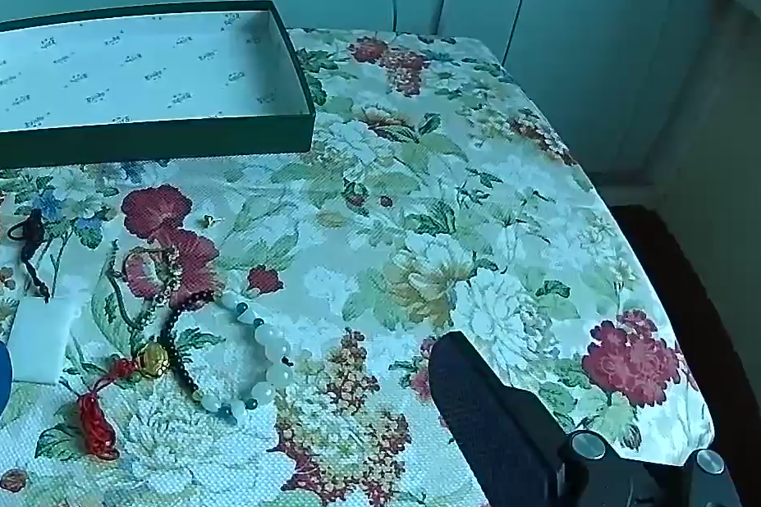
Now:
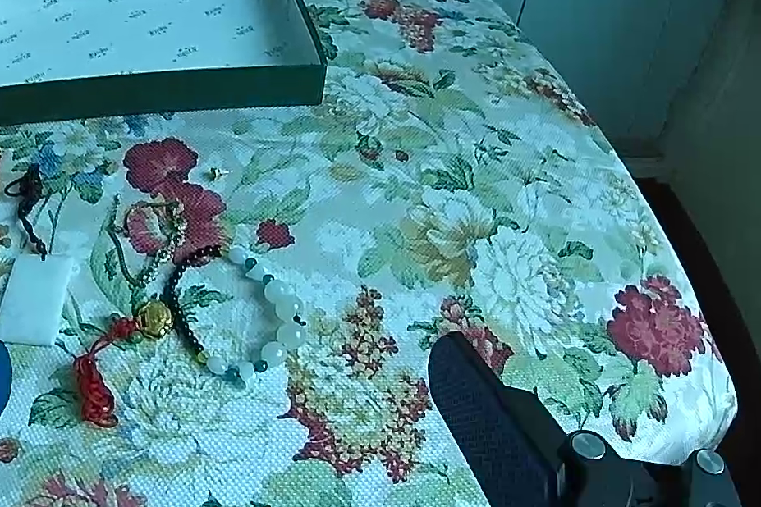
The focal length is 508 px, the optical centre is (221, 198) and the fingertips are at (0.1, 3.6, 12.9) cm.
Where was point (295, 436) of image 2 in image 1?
[283, 468]
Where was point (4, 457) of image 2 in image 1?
[12, 487]
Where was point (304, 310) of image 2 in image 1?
[292, 352]
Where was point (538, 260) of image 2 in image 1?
[515, 300]
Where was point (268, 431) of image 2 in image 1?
[258, 464]
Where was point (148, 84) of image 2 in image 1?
[145, 131]
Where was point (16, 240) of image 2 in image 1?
[20, 283]
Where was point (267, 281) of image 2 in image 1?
[257, 325]
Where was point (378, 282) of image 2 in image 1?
[361, 325]
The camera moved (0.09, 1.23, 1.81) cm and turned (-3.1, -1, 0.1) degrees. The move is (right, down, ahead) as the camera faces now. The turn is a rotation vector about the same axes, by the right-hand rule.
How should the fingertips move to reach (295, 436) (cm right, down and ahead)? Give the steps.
Match in image 1: (283, 468)
Lens distortion: too large to triangulate
Depth by eye ≈ 20.7 cm
Right of the camera ≈ 3.3 cm
Down from the camera ≈ 10.6 cm
From the fingertips = (right, down, depth) - fingertips = (3.3, 10.6, 20.7) - (0.1, 3.6, 12.9) = (3.2, 7.0, 7.8) cm
Between the fingers? no
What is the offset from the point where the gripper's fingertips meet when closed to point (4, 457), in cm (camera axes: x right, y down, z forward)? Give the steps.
Match in image 1: (12, 487)
Lens distortion: too large to triangulate
Depth by eye ≈ 19.7 cm
Right of the camera ≈ -10.1 cm
Down from the camera ≈ 12.0 cm
From the fingertips = (right, down, depth) - fingertips = (-10.1, 12.0, 19.7) - (0.1, 3.6, 12.9) = (-10.2, 8.4, 6.8) cm
Between the fingers? no
